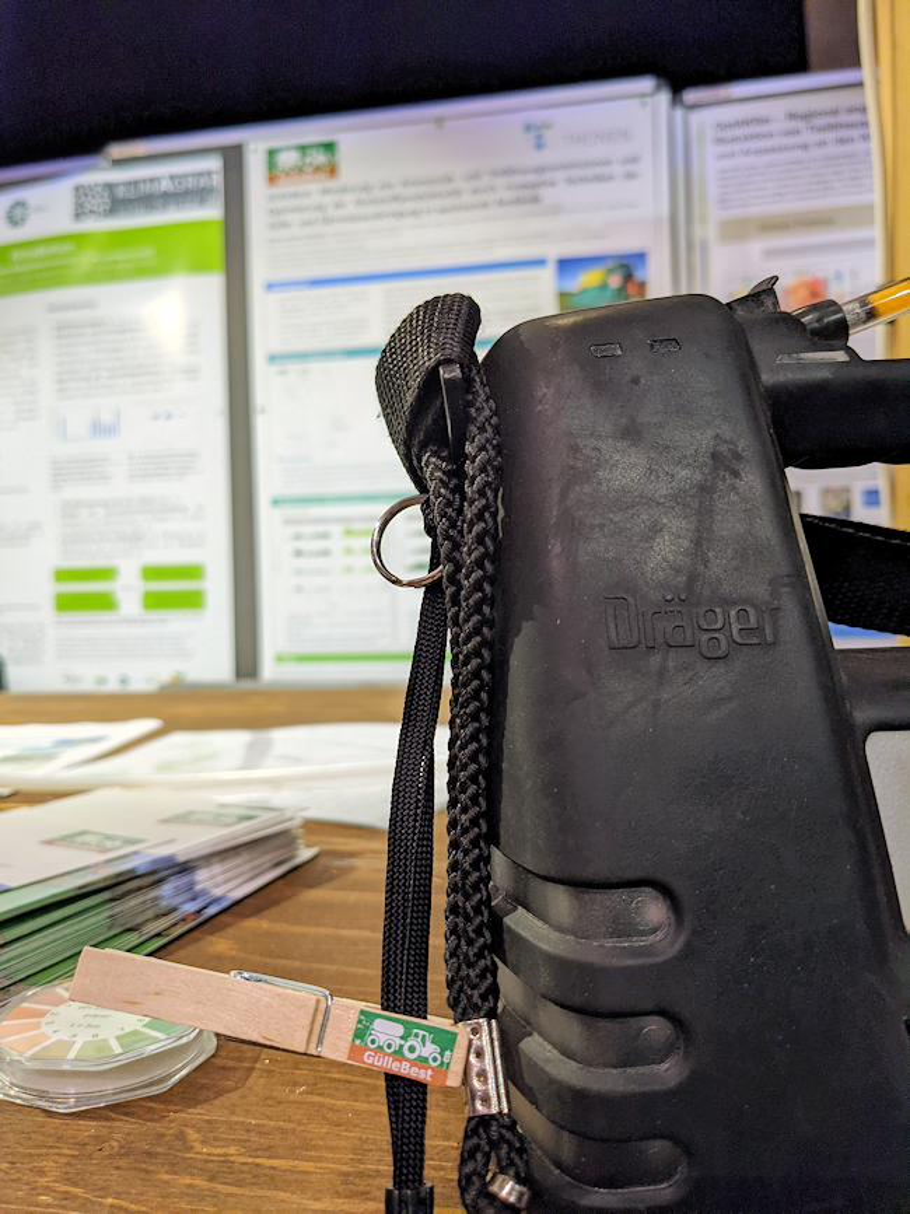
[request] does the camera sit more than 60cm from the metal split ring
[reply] no
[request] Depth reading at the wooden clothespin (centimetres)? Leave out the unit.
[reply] 19.0
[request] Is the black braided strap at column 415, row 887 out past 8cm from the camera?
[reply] yes
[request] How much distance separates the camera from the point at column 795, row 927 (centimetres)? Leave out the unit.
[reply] 17.7
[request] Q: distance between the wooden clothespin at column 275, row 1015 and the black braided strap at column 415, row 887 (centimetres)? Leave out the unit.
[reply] 3.5
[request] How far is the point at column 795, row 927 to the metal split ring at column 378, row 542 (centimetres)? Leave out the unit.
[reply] 10.8
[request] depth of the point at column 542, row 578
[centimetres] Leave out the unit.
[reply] 18.9
